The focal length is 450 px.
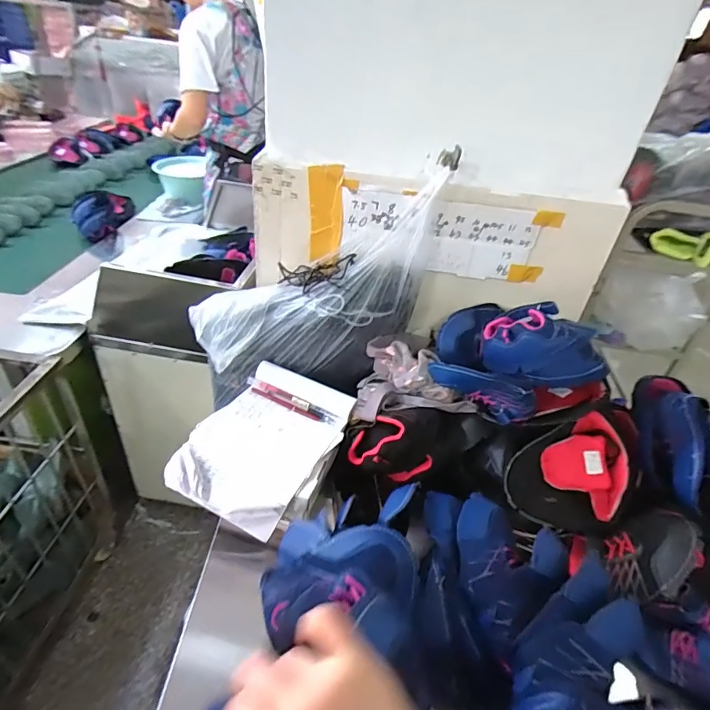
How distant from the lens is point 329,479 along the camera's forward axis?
2.626 feet

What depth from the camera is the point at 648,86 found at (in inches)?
29.91

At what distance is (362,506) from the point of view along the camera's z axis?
0.753 meters

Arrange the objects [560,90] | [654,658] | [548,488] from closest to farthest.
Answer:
[654,658], [548,488], [560,90]

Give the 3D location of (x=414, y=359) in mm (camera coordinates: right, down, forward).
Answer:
(104, 8, 794)

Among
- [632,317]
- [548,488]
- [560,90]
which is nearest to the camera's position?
[548,488]

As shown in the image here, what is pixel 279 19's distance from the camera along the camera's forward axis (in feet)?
2.209

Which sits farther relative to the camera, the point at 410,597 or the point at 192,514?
the point at 192,514

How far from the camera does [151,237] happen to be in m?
1.548

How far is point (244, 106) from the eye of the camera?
1570mm

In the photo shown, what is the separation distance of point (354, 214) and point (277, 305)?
0.217 m

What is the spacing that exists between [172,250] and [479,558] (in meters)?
1.335

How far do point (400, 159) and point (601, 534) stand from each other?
717mm

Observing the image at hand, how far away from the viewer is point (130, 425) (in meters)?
1.355

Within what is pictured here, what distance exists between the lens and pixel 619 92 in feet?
2.556

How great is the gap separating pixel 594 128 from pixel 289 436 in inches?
29.87

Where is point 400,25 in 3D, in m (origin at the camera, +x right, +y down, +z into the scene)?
(0.075, -0.548, 0.750)

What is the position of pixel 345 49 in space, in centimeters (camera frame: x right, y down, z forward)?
(-1.6, -49.7, 73.6)

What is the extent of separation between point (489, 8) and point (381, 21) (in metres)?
0.189

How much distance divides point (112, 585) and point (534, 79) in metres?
1.687

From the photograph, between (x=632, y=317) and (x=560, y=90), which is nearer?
(x=560, y=90)

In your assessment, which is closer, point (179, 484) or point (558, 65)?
point (179, 484)

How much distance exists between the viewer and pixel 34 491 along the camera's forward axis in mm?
1045
